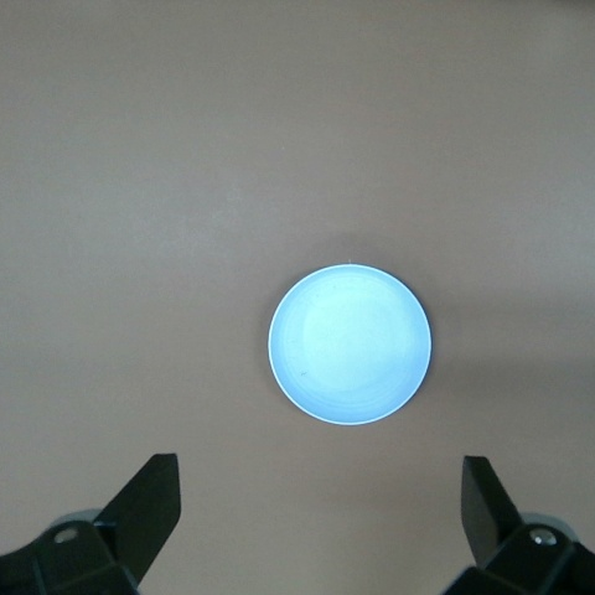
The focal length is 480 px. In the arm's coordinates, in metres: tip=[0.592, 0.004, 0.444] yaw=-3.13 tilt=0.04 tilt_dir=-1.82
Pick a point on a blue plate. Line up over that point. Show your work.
Blue plate: at (351, 343)
Spot straight below the gripper: (340, 334)
Offset right in the image ~ 0.014 m
Offset up in the image ~ -0.013 m
Image right, in the arm's axes = (cos(yaw), sin(yaw)) = (cos(-3.13), sin(-3.13)) = (-1.000, -0.012)
Image up, in the arm's axes = (-sin(yaw), cos(yaw)) = (0.012, -1.000)
Move = offset right * image right + offset up * image up = 0.014 * (-1.000, -0.012) + (-0.013) * (0.012, -1.000) = (-0.014, 0.013) m
Target = tip + move = (0.592, 0.004) + (-0.014, 0.013) = (0.578, 0.017) m
Distance to move = sqrt((-0.014)**2 + 0.013**2) = 0.019 m
Lined up already (within 0.02 m)? 0.019 < 0.02, so yes
